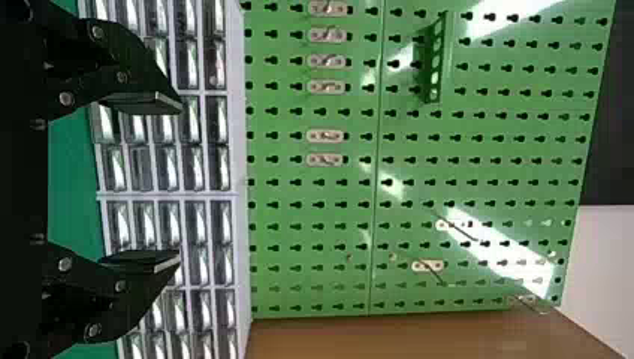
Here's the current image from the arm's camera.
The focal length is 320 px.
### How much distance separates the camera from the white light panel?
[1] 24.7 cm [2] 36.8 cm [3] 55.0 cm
[3] 55.0 cm

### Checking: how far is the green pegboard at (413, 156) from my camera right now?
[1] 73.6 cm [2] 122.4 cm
[1] 73.6 cm

